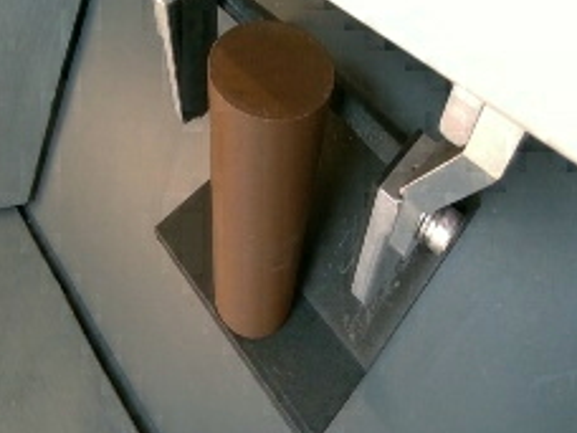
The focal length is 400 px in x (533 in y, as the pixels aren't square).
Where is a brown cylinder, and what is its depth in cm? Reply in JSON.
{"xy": [272, 82], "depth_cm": 12.0}
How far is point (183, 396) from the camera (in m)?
0.270
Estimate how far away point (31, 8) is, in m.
0.285
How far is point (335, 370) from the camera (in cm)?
19.2
